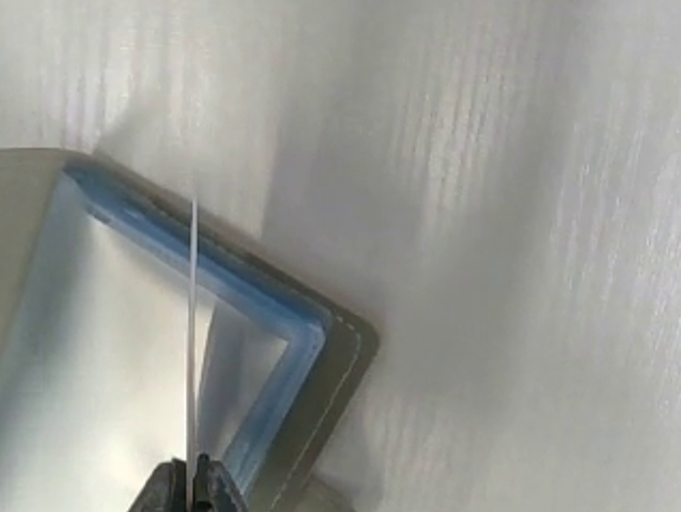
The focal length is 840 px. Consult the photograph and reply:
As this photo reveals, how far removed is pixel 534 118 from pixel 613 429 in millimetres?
59

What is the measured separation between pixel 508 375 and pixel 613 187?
0.129ft

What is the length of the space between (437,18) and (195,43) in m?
0.048

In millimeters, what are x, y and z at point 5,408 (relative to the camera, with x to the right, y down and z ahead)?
(-83, 37, 197)

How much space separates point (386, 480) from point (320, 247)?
0.052 meters

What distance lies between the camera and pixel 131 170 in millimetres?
184

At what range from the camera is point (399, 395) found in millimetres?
175

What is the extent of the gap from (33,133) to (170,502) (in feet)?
0.361

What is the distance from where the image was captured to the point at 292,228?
0.175 metres

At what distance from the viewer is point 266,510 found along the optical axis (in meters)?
0.174

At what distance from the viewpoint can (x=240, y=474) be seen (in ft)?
0.551

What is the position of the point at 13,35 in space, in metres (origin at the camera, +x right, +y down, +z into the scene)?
(-0.073, -0.050, 0.186)

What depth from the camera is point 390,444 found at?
7.02 inches

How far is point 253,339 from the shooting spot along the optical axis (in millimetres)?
166

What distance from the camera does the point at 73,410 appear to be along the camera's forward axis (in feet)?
0.622

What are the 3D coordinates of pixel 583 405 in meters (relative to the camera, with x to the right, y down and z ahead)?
(0.046, 0.029, 0.164)

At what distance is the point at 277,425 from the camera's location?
0.165m
